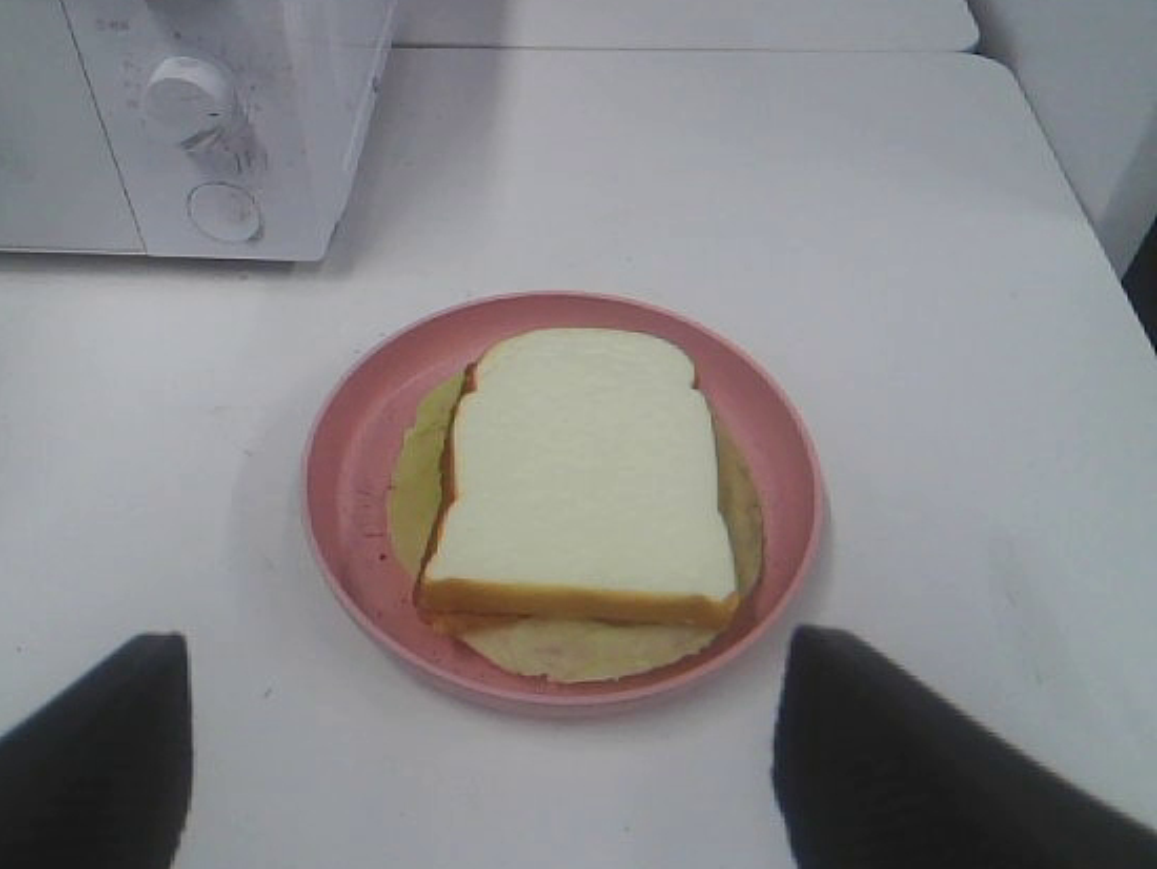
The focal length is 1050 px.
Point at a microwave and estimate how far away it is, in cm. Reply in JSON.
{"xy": [43, 110], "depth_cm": 48.3}
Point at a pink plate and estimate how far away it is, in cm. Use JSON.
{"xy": [369, 411], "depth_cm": 46.8}
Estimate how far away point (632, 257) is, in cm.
56.2
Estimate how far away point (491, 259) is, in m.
0.563
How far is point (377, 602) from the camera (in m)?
0.413
